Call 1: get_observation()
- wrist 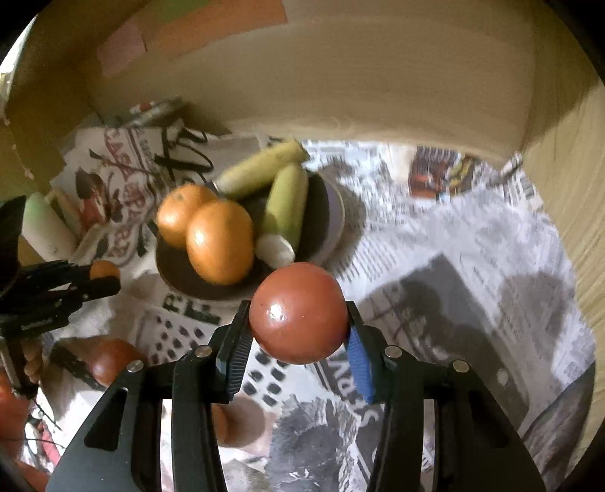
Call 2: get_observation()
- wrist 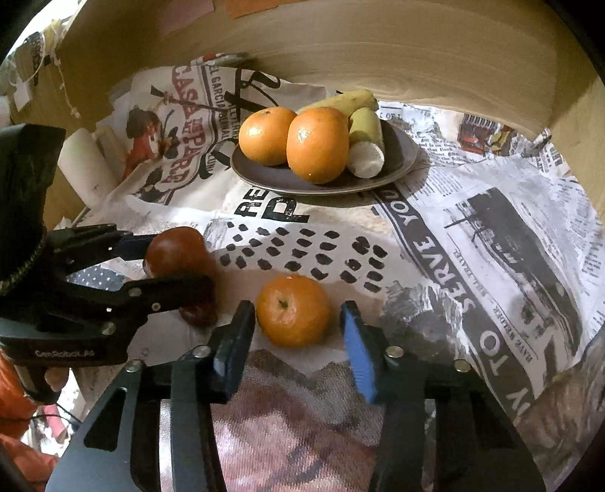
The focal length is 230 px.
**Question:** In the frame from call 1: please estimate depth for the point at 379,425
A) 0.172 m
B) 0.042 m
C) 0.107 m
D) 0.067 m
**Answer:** C

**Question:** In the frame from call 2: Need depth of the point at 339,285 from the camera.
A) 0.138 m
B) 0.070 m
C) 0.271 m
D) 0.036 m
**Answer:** A

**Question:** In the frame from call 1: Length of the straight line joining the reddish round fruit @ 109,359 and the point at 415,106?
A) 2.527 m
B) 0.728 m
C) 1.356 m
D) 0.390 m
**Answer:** D

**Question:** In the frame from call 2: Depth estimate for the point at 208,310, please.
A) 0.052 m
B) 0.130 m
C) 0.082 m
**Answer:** B

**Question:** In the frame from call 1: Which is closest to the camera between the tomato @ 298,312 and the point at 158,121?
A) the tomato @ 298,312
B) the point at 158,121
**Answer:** A

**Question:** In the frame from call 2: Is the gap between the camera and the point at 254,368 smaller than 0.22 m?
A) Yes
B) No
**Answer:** A

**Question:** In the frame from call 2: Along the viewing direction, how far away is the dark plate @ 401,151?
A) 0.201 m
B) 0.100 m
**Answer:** A

